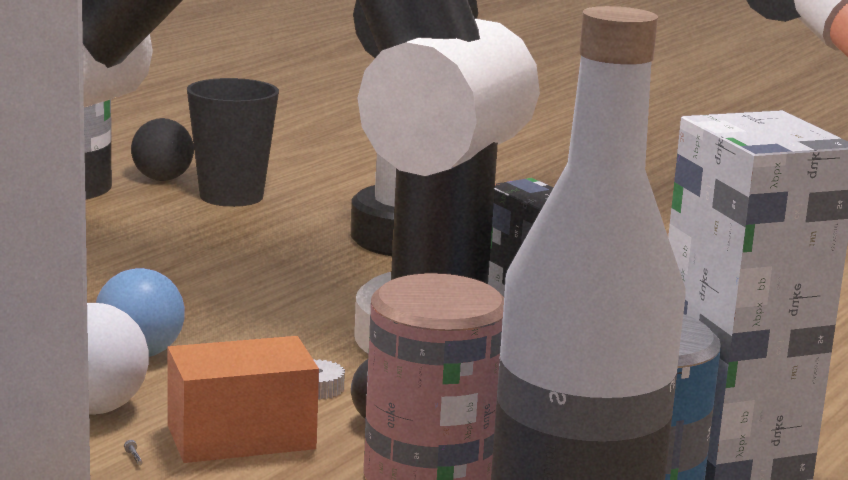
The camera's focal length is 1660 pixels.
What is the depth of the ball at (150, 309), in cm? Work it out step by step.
Real span: about 5.4 cm
Edges: (117, 275), (177, 336)
Span in the image = sqrt((177 - 117)^2 + (336 - 275)^2) = 86 px
Distance = focal length * real span / span in the image = 1660 * 5.4 / 86 = 104.2 cm
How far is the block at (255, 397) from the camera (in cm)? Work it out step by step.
Real span: about 8.6 cm
Edges: (168, 405), (317, 393)
Span in the image = sqrt((317 - 168)^2 + (405 - 393)^2) = 149 px
Distance = focal length * real span / span in the image = 1660 * 8.6 / 149 = 95.8 cm
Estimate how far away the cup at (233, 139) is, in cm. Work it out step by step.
Real span: about 11.1 cm
Edges: (233, 78), (233, 206)
Span in the image = 206 - 78 = 128 px
Distance = focal length * real span / span in the image = 1660 * 11.1 / 128 = 144.0 cm
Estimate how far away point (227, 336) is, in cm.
109.7
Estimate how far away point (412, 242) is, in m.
1.053
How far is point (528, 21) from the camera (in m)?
2.098
